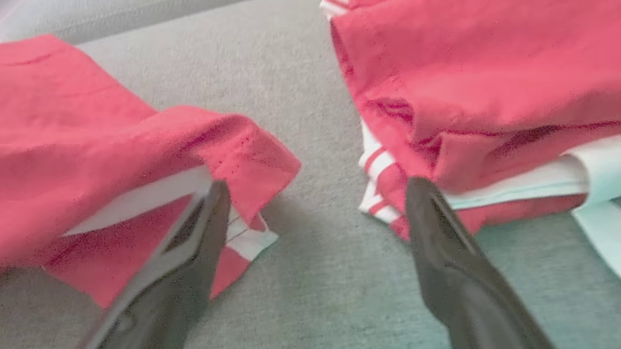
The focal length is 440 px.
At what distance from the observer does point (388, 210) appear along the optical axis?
0.161 meters

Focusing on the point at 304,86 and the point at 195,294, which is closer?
the point at 195,294

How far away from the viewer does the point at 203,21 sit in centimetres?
34.8

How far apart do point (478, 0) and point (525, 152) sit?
0.268 feet

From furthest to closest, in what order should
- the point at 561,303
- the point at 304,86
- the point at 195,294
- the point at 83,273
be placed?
the point at 304,86 > the point at 83,273 > the point at 561,303 > the point at 195,294

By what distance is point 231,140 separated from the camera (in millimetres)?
143

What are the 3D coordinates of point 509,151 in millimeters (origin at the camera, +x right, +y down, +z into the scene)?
(70, -8, 152)

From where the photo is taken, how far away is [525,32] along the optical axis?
0.186 metres

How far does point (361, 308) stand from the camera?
14.6 centimetres

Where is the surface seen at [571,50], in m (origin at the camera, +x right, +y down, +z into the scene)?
(0.108, -0.052, 0.178)

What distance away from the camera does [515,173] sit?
15.1cm

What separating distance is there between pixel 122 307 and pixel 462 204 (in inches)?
4.31

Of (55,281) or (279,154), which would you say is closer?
(279,154)

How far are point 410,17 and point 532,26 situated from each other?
0.053 metres

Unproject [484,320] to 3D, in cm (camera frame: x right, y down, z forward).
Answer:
(2.9, 2.4, 7.2)

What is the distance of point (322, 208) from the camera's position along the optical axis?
0.175 m

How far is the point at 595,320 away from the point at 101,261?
0.169 metres

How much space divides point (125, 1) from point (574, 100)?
554 millimetres

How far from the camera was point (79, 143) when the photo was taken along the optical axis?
0.478 feet

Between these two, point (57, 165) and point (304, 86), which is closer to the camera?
point (57, 165)

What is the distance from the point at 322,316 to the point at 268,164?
0.177 ft

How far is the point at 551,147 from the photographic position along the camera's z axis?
0.494ft

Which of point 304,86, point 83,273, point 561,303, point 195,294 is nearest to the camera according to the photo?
point 195,294
